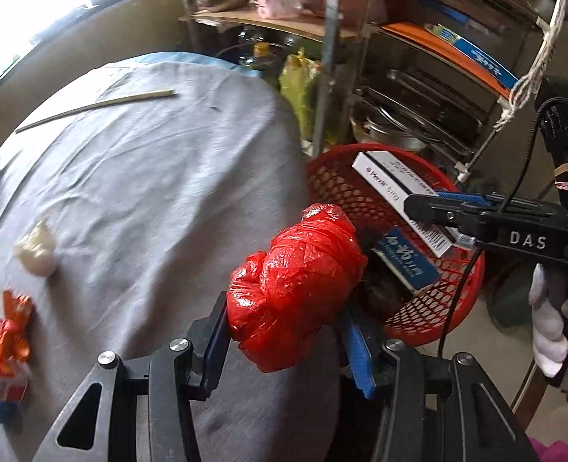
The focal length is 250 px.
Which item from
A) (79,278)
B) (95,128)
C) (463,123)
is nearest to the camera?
(79,278)

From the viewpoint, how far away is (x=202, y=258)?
163 mm

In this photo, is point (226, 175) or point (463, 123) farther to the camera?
point (463, 123)

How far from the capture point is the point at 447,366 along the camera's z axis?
6.4cm

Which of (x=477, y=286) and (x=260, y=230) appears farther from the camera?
(x=477, y=286)

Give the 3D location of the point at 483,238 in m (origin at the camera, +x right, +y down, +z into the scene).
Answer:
(0.101, 0.003, 0.097)

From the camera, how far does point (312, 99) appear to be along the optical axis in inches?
24.50

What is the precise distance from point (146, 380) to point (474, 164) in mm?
581

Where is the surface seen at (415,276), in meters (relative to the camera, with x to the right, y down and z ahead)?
(0.152, 0.052, 0.257)

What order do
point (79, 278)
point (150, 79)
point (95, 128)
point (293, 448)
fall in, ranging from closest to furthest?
1. point (293, 448)
2. point (79, 278)
3. point (95, 128)
4. point (150, 79)

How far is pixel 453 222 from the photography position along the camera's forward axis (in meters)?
0.129

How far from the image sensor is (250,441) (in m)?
0.111

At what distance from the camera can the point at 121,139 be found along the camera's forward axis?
0.231 metres

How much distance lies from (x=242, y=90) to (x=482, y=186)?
85.0 cm

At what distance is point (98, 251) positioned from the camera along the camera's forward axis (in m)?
0.168

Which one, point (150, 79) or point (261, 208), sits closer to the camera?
point (261, 208)

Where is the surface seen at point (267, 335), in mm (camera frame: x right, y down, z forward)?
(-6, 40, 89)

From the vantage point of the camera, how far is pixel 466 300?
199 mm

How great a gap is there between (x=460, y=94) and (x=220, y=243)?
873 millimetres

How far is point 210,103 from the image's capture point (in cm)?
24.3

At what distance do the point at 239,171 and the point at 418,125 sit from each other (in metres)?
0.464

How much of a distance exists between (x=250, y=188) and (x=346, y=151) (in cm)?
15.7

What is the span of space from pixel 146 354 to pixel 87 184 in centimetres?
19.1
